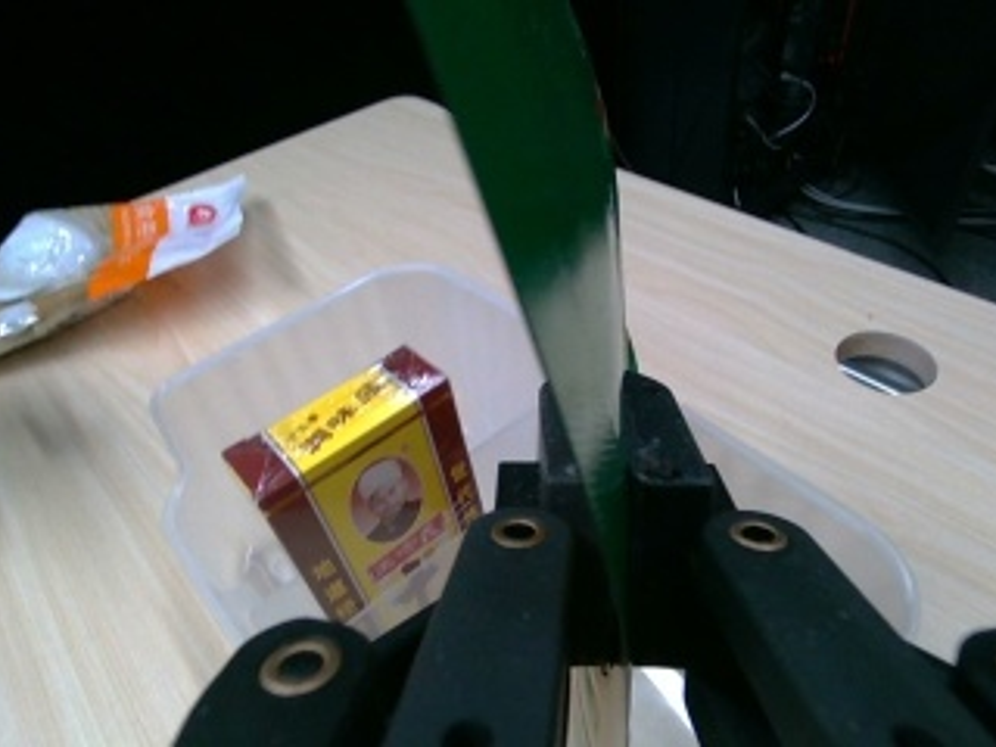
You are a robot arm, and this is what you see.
Using the packet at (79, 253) as the anchor, say whether the box at (356, 474) is right or left of it in the image.
right
in terms of distance from the camera, is the packet farther or closer than the box at (356, 474)?
farther
Would the robot find the box at (356, 474) narrow enough for its fingers, which open to 10 cm? Write 1 for yes and 0 for no.
1
The box at (356, 474) is the goal: which vertical direction on screen gets the packet there?
down
